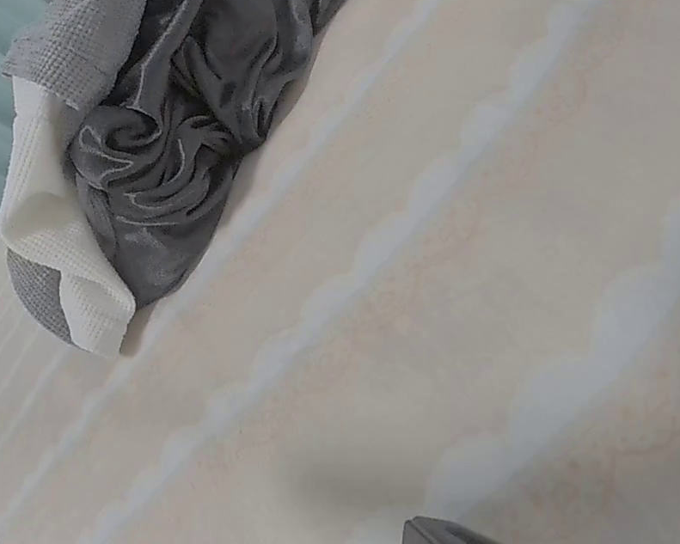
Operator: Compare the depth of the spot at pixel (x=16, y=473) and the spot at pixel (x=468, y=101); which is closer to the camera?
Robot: the spot at pixel (x=468, y=101)
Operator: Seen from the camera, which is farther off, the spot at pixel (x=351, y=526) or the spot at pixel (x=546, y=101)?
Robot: the spot at pixel (x=546, y=101)
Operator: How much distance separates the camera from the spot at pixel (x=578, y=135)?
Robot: 13.6 cm
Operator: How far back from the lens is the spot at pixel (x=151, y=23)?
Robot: 19.7 cm
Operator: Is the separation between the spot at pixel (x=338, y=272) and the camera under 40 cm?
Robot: yep
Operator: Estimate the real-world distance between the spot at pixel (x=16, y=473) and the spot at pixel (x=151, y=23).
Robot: 30.9 cm
